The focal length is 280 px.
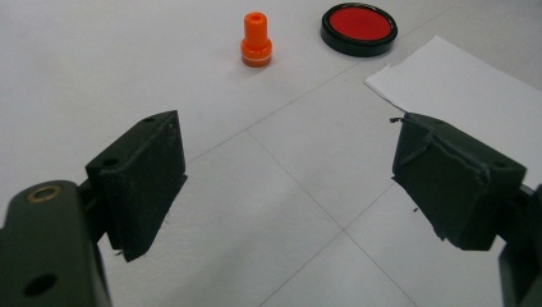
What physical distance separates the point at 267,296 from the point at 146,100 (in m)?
0.160

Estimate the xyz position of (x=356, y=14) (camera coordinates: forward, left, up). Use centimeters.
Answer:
(26.0, -8.0, 13.1)

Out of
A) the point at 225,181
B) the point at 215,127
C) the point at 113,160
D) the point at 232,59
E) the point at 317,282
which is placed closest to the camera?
the point at 113,160

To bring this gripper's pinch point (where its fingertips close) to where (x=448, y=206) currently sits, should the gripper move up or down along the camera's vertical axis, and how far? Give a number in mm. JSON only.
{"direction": "down", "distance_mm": 20}

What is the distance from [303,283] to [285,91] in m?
0.137

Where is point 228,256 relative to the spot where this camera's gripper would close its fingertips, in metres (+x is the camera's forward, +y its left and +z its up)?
(0.036, 0.027, -0.058)

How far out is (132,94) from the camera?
21.0cm

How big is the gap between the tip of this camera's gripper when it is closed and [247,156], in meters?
0.075

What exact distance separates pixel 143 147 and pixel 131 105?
146 mm

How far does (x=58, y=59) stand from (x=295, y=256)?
0.812 feet

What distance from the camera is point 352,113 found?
205 millimetres

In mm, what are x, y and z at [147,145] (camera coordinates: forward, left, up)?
(79, 35, 2)

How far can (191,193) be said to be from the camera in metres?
0.164

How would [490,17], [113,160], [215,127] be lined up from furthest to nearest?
[490,17]
[215,127]
[113,160]

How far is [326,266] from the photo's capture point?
0.469 ft

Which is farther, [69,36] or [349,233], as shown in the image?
[69,36]

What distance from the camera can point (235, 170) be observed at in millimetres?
174

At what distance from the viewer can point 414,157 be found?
0.091 meters

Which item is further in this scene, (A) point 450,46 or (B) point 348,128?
(A) point 450,46

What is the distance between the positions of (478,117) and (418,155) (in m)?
0.162

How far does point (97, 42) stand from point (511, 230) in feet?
0.985

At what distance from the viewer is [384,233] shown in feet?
0.505

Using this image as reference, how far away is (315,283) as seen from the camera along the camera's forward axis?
0.138 metres

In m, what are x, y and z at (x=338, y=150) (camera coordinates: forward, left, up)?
(0.186, -0.045, 0.002)

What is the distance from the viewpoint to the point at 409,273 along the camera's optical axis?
0.467 ft

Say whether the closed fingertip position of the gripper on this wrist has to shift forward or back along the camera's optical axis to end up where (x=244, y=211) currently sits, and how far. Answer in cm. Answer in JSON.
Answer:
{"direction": "forward", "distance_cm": 5.1}

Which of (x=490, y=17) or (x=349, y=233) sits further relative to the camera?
(x=490, y=17)
